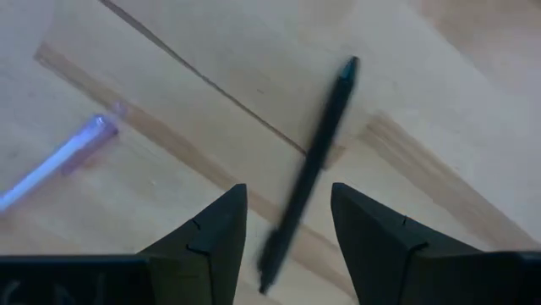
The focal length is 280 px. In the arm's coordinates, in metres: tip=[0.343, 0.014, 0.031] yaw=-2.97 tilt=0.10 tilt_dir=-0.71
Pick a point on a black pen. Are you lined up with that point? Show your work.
Black pen: pixel (308, 170)
Going straight down, the gripper lands at: (293, 162)
Offset right in the picture ≈ 0.009 m
Offset up in the picture ≈ -0.004 m
Picture right, in the arm's axes = (cos(yaw), sin(yaw)) = (cos(-2.97), sin(-2.97)) = (-0.985, -0.171)
Picture up, in the arm's axes = (-sin(yaw), cos(yaw)) = (0.171, -0.985)
Move = offset right × picture right + offset up × picture up = 0.009 × (-0.985, -0.171) + (-0.004) × (0.171, -0.985) = (-0.010, 0.002) m
Goal = tip + move = (0.343, 0.014) + (-0.010, 0.002) = (0.333, 0.016) m
Length of the move = √((-0.010)² + 0.002²) = 0.010 m
Lined up (within 0.02 m)? 0.010 < 0.02, so yes
